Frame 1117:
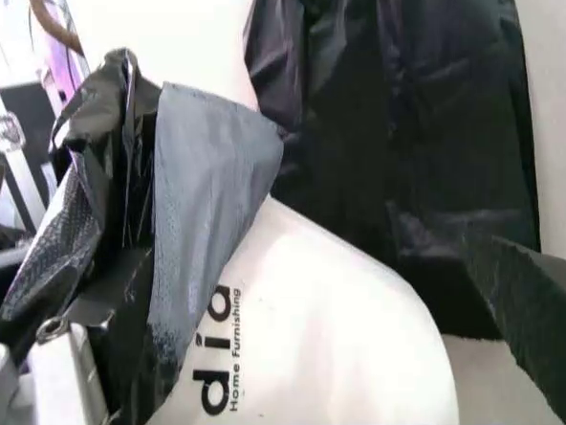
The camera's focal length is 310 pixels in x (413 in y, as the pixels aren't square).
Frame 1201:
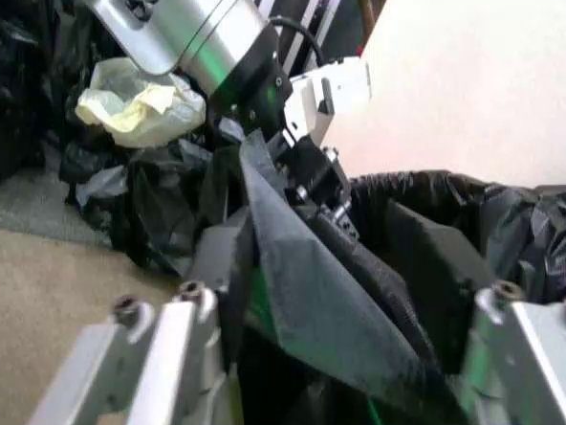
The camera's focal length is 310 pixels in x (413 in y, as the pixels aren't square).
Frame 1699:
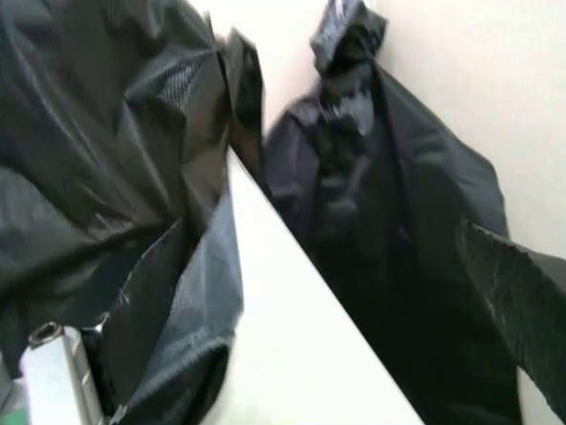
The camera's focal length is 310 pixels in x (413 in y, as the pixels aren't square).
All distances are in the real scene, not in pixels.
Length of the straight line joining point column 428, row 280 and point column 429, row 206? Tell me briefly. approx 5.5 centimetres
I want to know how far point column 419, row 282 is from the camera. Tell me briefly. I'd estimate 30.9 centimetres.
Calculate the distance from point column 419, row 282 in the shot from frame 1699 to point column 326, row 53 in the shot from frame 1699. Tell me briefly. About 20.0 centimetres apart.
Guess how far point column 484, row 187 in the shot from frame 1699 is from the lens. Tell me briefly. About 27.5 centimetres from the camera.
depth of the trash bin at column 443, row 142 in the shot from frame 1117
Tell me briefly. About 29.0 centimetres.
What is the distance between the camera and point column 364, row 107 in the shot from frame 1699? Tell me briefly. Around 32.9 centimetres.
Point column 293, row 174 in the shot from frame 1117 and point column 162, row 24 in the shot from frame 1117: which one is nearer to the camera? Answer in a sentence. That would be point column 293, row 174 in the shot from frame 1117.
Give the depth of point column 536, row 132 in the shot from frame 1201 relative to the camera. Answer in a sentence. Point column 536, row 132 in the shot from frame 1201 sits about 45.4 centimetres away.
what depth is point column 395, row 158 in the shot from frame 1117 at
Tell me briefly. About 32.9 centimetres from the camera.
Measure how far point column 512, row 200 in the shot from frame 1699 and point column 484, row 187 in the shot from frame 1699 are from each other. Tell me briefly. It's about 6.0 centimetres.
